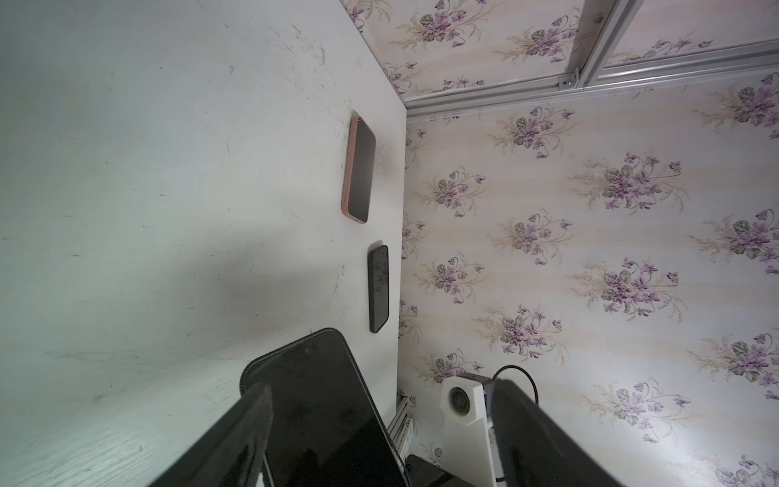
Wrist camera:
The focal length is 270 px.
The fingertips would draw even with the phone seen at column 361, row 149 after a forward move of 0.385 m.
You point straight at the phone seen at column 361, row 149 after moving 0.037 m to the left and 0.013 m up.
